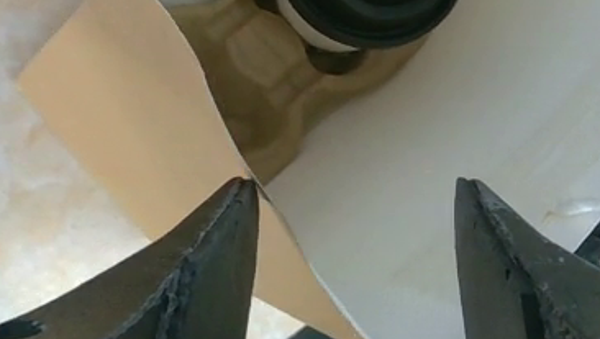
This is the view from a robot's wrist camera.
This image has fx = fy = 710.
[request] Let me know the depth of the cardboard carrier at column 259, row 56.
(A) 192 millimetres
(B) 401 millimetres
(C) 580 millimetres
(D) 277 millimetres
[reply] (B)
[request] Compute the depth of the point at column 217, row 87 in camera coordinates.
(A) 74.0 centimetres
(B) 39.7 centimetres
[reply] (B)
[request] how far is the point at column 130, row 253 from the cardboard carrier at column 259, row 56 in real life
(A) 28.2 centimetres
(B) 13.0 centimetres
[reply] (B)
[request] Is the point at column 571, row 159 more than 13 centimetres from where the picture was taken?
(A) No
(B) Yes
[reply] (B)
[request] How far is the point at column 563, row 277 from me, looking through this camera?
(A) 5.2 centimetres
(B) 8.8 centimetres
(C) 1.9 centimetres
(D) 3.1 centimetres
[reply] (B)
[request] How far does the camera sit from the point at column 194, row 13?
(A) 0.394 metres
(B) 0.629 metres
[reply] (A)
